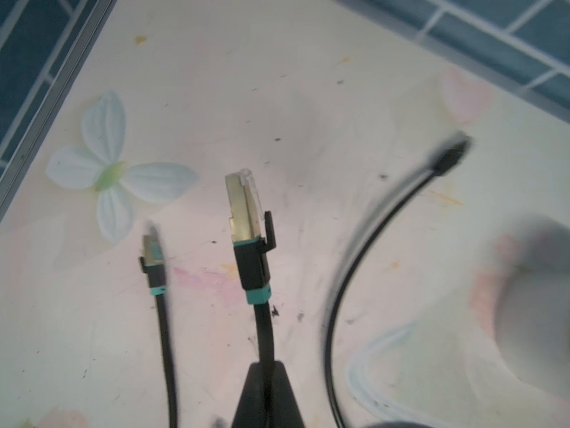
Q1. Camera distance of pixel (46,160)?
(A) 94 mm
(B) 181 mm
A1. B

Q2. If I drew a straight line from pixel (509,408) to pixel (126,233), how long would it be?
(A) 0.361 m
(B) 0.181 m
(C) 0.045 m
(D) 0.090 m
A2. A

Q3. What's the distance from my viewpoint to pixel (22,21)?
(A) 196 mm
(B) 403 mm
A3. A

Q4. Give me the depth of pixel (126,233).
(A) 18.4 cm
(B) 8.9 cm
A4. A

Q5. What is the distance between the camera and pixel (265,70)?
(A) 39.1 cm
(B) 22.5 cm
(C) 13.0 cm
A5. B

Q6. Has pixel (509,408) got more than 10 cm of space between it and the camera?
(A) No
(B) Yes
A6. B

